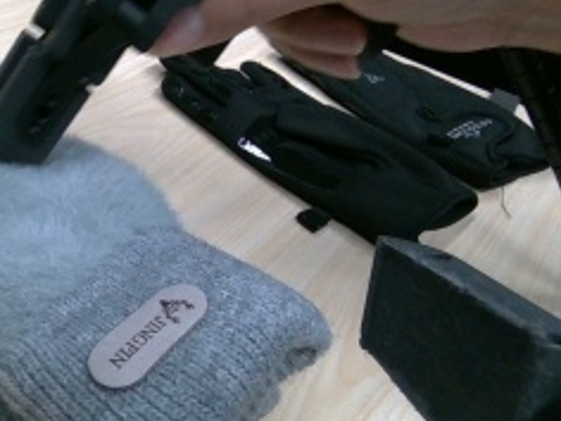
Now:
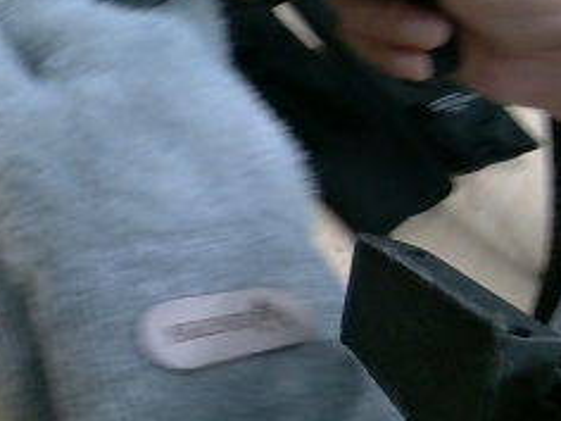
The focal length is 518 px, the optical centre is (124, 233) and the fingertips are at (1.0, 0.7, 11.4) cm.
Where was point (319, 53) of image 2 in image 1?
[331, 109]
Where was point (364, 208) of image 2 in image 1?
[386, 227]
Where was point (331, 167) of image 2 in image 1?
[351, 197]
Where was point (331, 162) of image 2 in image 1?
[350, 194]
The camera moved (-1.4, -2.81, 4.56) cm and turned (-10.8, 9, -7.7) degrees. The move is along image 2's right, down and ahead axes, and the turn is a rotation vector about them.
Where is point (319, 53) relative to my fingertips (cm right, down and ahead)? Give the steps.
In image 1: (331, 109)
Lens distortion: small
Corrected for the turn = (331, 109) rotated by (10.8, -9, 7.7) degrees = (272, 34)
Parallax in x = 272 - 319 = -47 px
Pixels from centre = 272 - 124 = 148 px
Depth = (focal length × move right - pixels from centre × move ahead) / parallax = (518 × (-1.4) - 148 × 4.56) / (-47) = (-725.2 - 674.88) / (-47) = -1400.08 / (-47) = 29.8 cm
Right of the camera = (x - centre x) × depth / focal length = (319 - 124) × 29.8 / 518 = 11.2 cm
Down from the camera = (y - centre y) × depth / focal length = (53 - 233) × 29.8 / 518 = -10.4 cm
From the fingertips = (right, down, depth) - fingertips = (11.2, -10.4, 29.8) - (1.0, 0.7, 11.4) = (10.2, -11.1, 18.4) cm
Between the fingers? no
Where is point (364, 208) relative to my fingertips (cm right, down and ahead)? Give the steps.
In image 1: (386, 227)
Lens distortion: small
Corrected for the turn = (386, 227) rotated by (10.8, -9, 7.7) degrees = (298, 160)
Parallax in x = 298 - 364 = -66 px
Pixels from centre = 298 - 124 = 174 px
Depth = (focal length × move right - pixels from centre × move ahead) / parallax = (518 × (-1.4) - 174 × 4.56) / (-66) = (-725.2 - 793.44) / (-66) = -1518.64 / (-66) = 23.0 cm
Right of the camera = (x - centre x) × depth / focal length = (364 - 124) × 23.0 / 518 = 10.7 cm
Down from the camera = (y - centre y) × depth / focal length = (208 - 233) × 23.0 / 518 = -1.1 cm
From the fingertips = (right, down, depth) - fingertips = (10.7, -1.1, 23.0) - (1.0, 0.7, 11.4) = (9.7, -1.8, 11.6) cm
Between the fingers? no
